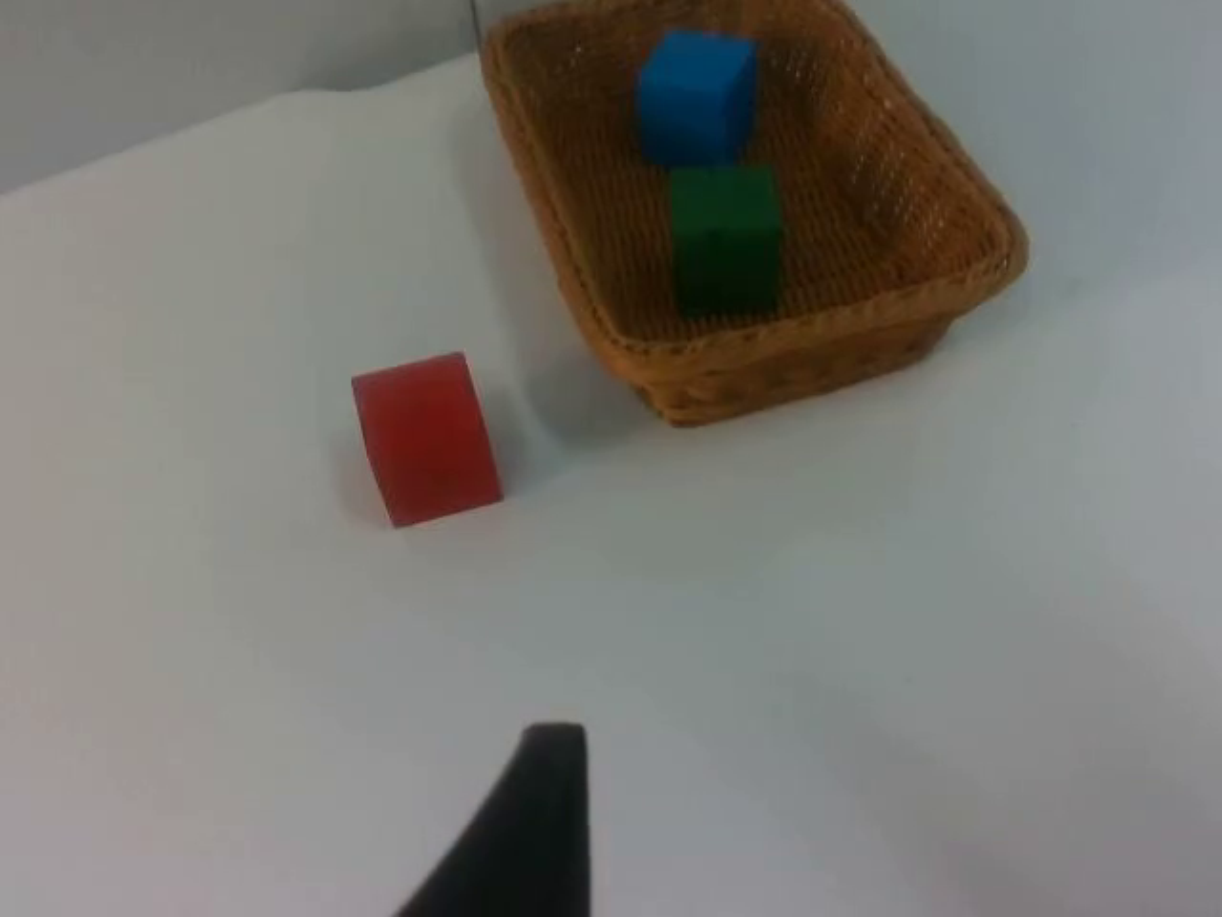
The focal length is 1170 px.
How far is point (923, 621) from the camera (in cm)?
46.2
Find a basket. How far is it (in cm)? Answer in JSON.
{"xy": [802, 352], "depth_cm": 48.3}
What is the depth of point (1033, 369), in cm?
54.2
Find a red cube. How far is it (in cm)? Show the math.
Position in the image: (424, 436)
Edges: (407, 364), (446, 514)
Span in pixels = √((446 − 407)² + (514 − 364)²) = 155 px
Real span ≈ 6.6 cm
Distance = focal length × real span ÷ span in pixels = 1170 × 6.6 ÷ 155 = 49.8 cm
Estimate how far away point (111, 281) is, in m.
0.626
